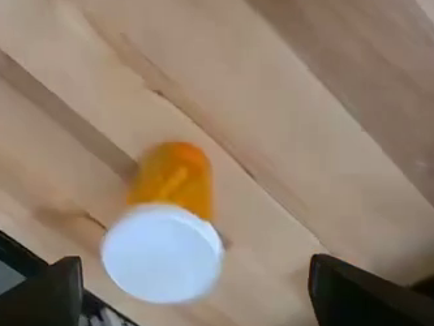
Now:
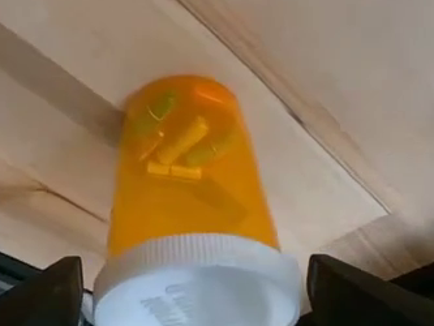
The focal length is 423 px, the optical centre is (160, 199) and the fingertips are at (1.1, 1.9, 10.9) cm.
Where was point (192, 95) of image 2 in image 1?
[177, 153]
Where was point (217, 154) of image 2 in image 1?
[190, 190]
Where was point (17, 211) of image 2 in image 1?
[68, 232]
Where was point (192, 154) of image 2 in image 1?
[177, 191]
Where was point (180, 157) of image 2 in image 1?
[170, 193]
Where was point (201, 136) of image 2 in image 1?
[182, 179]
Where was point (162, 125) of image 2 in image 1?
[160, 172]
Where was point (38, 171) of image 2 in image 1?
[83, 202]
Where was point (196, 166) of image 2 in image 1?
[179, 199]
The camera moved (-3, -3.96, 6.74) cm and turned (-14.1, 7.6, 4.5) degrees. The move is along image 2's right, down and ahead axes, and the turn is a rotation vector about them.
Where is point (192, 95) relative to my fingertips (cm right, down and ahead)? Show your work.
Match in image 1: (177, 153)
Lens distortion: small
Without the rotation = (177, 153) rotated by (14.1, -7.6, -4.5) degrees = (112, 43)
Shift in x = 112 - 192 = -80 px
Pixels from centre = 112 - 160 = -48 px
Depth = (focal length * move right - pixels from centre * move ahead) / shift = (423 * (-3) - (-48) * 6.74) / (-80) = (-1269 - (-323.52)) / (-80) = -945.48 / (-80) = 11.8 cm
Right of the camera = (x - centre x) * depth / focal length = (192 - 160) * 11.8 / 423 = 0.9 cm
Down from the camera = (y - centre y) * depth / focal length = (95 - 199) * 11.8 / 423 = -2.9 cm
Offset = (right, down, depth) - fingertips = (0.9, -2.9, 11.8) - (1.1, 1.9, 10.9) = (-0.2, -4.8, 0.9) cm
Is that point where the fingertips would close? no
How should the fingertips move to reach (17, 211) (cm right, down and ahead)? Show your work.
Match in image 1: (68, 232)
Lens distortion: small
Without the rotation = (68, 232) rotated by (14.1, -7.6, -4.5) degrees = (5, 136)
Shift in y = 136 - 211 = -75 px
Pixels from centre = 136 - 199 = -63 px
Depth = (focal length * move down - pixels from centre * move ahead) / shift = (423 * (-3.96) - (-63) * 6.74) / (-75) = (-1675.08 - (-424.62)) / (-75) = -1250.46 / (-75) = 16.7 cm
Right of the camera = (x - centre x) * depth / focal length = (17 - 160) * 16.7 / 423 = -5.6 cm
Down from the camera = (y - centre y) * depth / focal length = (211 - 199) * 16.7 / 423 = 0.5 cm
Offset = (right, down, depth) - fingertips = (-5.6, 0.5, 16.7) - (1.1, 1.9, 10.9) = (-6.7, -1.4, 5.8) cm
Is that point where the fingertips would close? no
